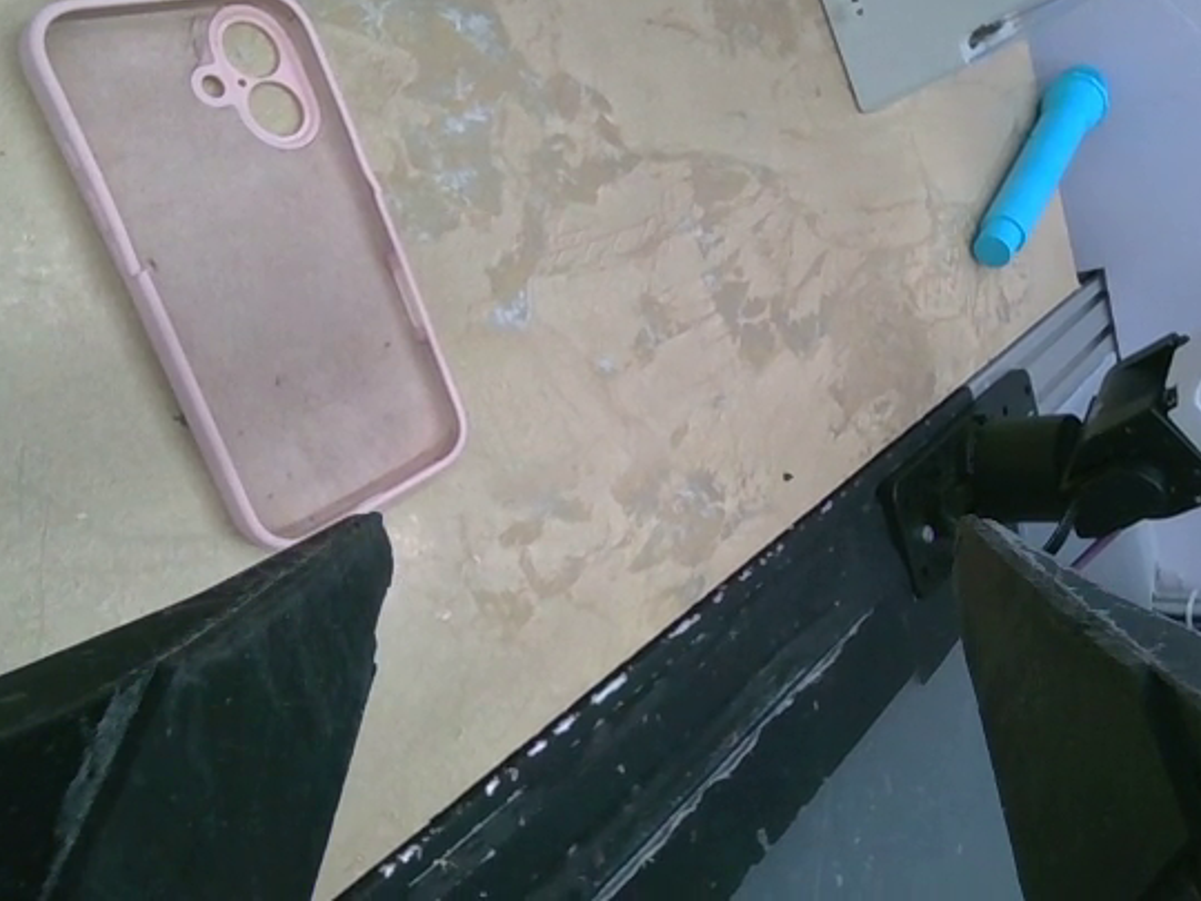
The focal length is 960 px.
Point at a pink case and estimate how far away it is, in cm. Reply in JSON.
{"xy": [239, 212], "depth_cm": 26.8}
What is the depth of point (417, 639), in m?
0.30
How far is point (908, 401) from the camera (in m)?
0.55
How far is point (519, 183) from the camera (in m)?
0.35
